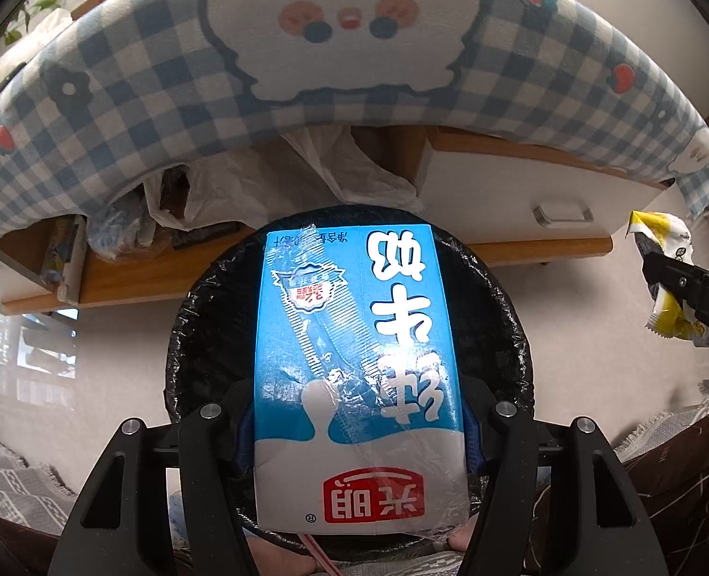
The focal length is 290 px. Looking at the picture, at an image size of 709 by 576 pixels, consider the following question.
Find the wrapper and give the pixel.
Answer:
(670, 313)

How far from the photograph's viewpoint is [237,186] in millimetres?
249

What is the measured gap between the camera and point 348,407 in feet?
0.26

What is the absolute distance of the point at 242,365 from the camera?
10.34 inches

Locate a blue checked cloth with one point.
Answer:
(123,91)

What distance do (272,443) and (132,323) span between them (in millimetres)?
536

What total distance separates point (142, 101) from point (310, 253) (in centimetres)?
10.8

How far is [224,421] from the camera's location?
0.237 ft

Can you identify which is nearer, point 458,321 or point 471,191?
point 471,191

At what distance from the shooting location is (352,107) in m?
0.12

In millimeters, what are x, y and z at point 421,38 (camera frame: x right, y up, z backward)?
(26, 97, -80)

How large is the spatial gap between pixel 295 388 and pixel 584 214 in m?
0.40

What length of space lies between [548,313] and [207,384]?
580 millimetres

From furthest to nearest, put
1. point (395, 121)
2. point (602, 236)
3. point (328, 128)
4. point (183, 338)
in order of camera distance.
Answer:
point (602, 236) > point (328, 128) > point (183, 338) > point (395, 121)

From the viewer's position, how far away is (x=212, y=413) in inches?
2.88

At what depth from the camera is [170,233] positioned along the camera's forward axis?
0.30 meters

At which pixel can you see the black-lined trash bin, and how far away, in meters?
(209, 334), 0.216 meters

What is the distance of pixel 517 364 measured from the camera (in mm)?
196

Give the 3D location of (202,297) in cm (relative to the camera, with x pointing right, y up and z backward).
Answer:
(-11.7, -0.8, -20.2)

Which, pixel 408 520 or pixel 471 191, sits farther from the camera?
pixel 471 191
